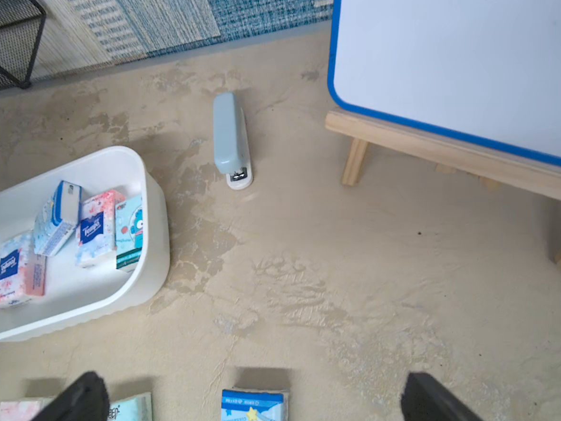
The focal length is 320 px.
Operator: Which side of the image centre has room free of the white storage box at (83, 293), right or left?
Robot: Right
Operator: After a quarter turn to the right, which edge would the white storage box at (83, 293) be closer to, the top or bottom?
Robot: Top
